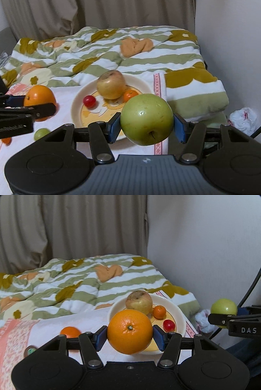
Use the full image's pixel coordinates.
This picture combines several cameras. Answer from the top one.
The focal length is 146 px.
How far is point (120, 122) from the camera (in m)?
0.125
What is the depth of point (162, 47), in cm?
89.3
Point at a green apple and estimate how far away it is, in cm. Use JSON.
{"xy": [147, 119], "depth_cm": 11.3}
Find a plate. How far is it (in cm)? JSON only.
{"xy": [77, 105], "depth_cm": 32.2}
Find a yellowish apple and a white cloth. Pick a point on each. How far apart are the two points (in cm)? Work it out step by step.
Yellowish apple: at (111, 86), depth ≈ 31.4 cm
White cloth: at (66, 95), depth ≈ 38.3 cm
Offset across the image ≈ 16.4 cm
Depth offset = 38.3 - 31.4 = 6.9 cm
Straight-line distance = √(offset across the image² + depth offset²) = √(16.4² + 6.9²) = 17.8 cm
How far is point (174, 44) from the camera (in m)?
0.917
